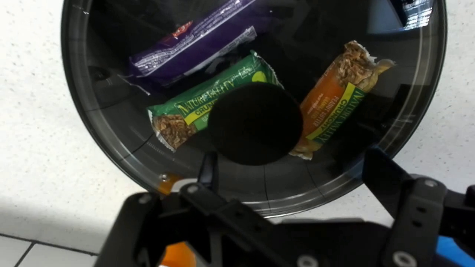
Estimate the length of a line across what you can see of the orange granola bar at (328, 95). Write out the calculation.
Actual size ≈ 4.4 cm
Opposite edges: (315, 84), (350, 115)
Size in pixels = √((350 - 315)² + (115 - 84)²) = 47 px
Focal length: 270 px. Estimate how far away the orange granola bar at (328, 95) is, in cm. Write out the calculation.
Distance from the camera = focal length · actual size / size in pixels = 270 · 4.4 / 47 = 25.3 cm
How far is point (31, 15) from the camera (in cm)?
23.9
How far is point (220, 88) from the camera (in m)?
0.245
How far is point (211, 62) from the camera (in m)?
0.248
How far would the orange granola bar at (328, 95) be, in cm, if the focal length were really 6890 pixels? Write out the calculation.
Distance from the camera = focal length · actual size / size in pixels = 6890 · 4.4 / 47 = 645.0 cm
